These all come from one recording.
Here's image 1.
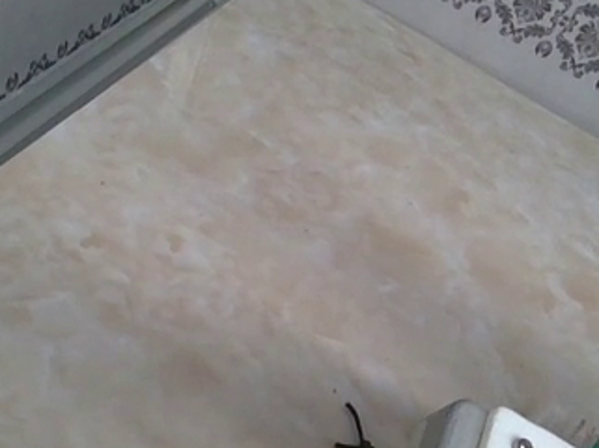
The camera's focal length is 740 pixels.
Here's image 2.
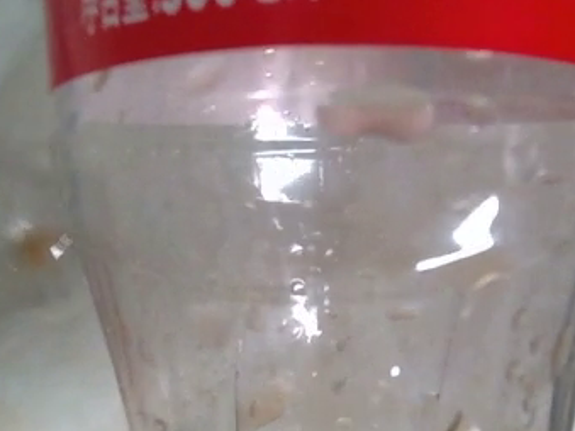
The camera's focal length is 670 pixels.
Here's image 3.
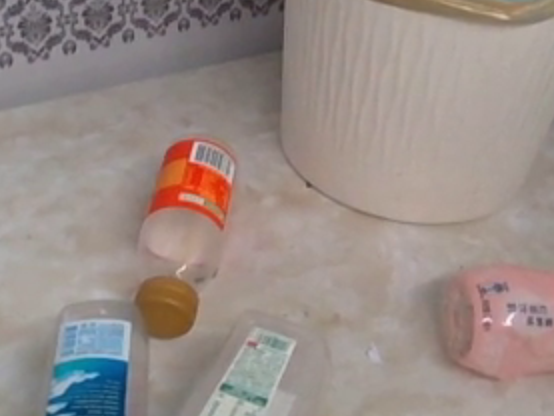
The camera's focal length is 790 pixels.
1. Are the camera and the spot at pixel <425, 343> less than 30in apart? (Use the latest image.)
Yep.
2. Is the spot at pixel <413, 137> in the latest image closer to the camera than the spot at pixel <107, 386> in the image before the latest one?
Nope.
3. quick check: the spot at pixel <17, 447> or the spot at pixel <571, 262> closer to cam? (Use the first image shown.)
The spot at pixel <17, 447>.
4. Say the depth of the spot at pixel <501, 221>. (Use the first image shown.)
About 21.6in.
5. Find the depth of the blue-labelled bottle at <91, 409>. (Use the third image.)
About 15.8in.
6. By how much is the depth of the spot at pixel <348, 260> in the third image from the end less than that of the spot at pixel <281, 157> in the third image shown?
8.6in.
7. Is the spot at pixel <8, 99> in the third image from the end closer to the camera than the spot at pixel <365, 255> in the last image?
Yep.
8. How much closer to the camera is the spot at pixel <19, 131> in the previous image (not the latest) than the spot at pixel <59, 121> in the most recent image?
15.9in.
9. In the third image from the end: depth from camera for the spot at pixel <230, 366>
About 15.0in.
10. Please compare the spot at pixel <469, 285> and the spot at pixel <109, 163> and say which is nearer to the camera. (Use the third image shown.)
The spot at pixel <469, 285>.
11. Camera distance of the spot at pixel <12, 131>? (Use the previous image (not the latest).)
About 11.4in.
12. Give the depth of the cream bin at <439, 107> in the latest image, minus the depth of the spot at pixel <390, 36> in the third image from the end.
-5.0in.
